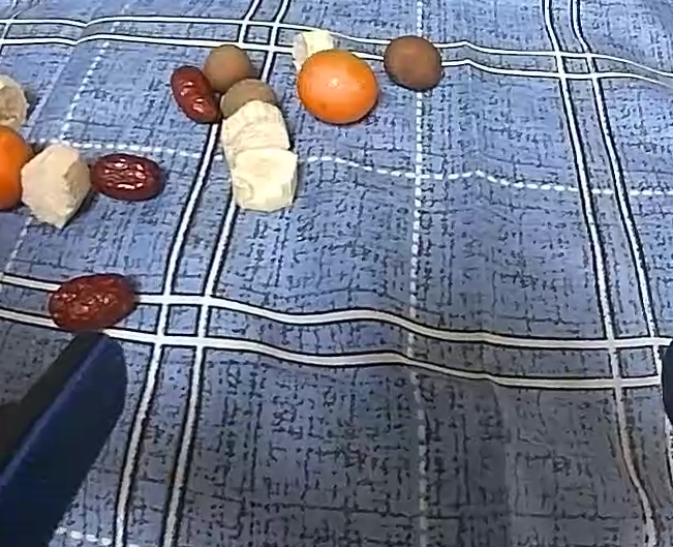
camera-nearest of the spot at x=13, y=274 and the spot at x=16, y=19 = the spot at x=13, y=274
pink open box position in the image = not in frame
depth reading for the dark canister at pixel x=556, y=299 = not in frame
